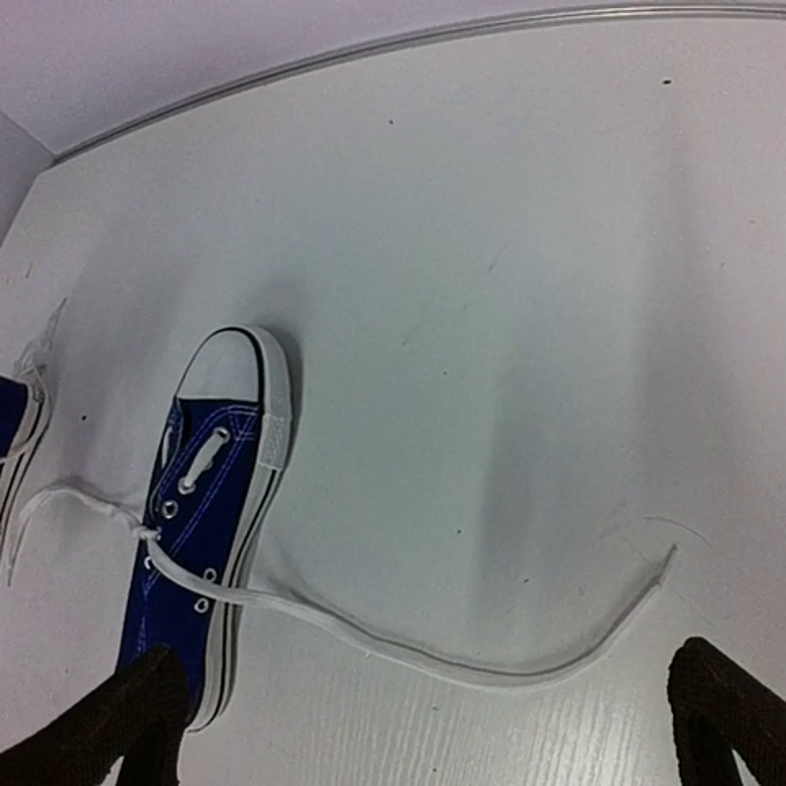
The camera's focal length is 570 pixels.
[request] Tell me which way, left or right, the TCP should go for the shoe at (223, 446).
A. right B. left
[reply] B
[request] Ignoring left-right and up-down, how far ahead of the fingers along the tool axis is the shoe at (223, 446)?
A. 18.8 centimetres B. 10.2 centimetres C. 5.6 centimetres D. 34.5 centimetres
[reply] A
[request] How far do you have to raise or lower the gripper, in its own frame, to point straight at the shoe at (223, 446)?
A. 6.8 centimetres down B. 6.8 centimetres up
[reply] A
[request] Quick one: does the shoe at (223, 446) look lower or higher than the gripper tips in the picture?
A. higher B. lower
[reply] A
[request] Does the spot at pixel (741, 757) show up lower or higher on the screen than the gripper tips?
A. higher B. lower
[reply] B
